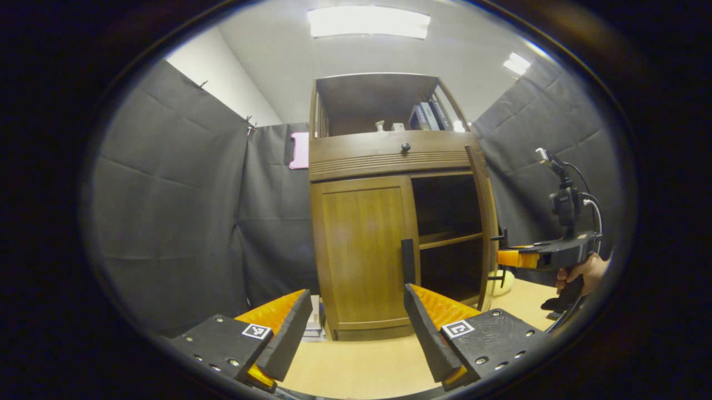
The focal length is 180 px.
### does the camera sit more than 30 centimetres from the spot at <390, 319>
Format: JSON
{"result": true}

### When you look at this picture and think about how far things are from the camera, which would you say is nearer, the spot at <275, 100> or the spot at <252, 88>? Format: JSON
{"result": "spot at <252, 88>"}

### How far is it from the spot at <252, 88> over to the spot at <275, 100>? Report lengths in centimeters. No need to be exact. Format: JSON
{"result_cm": 57}

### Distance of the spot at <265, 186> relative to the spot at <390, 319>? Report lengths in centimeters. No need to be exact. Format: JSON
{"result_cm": 111}

